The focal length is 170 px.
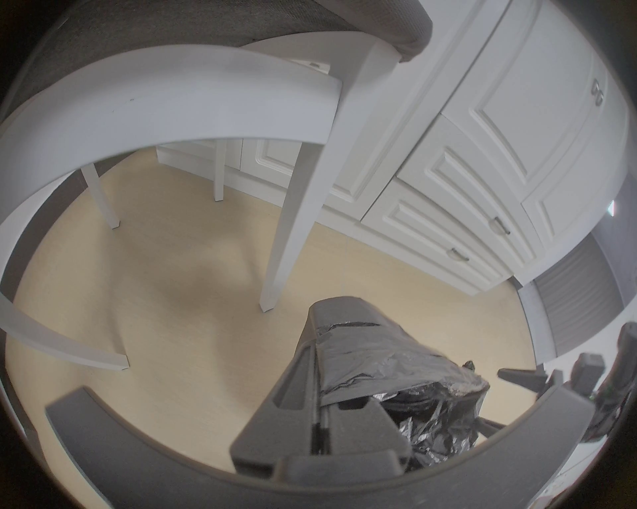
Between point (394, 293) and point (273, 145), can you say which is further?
point (394, 293)

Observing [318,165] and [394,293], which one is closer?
[318,165]

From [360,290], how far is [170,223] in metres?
0.570

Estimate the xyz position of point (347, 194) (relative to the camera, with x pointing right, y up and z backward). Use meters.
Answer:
(0.082, 0.171, -0.465)

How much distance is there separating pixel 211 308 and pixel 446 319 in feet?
2.567

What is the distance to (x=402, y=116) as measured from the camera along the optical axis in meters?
0.282

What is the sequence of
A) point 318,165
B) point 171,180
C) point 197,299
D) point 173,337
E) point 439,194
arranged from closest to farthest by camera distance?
point 318,165, point 173,337, point 197,299, point 439,194, point 171,180

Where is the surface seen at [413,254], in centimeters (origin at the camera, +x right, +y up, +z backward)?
(35.7, 0.4, -59.3)

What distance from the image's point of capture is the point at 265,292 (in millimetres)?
285

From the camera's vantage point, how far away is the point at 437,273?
0.645 metres

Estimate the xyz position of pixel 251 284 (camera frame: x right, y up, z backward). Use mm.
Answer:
(-156, -69, -381)

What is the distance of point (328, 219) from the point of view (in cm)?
56.0

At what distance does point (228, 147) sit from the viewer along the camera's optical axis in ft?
1.324

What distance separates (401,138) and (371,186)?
144 mm

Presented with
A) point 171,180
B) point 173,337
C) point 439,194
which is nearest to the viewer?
point 173,337

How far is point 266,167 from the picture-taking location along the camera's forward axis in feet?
1.438

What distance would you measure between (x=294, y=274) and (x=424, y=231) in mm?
426

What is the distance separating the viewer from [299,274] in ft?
1.458

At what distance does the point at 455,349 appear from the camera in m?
0.486

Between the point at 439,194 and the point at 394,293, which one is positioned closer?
the point at 439,194

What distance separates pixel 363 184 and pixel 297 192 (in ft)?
1.173

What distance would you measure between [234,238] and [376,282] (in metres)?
0.441

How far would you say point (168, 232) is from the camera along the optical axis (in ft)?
1.178
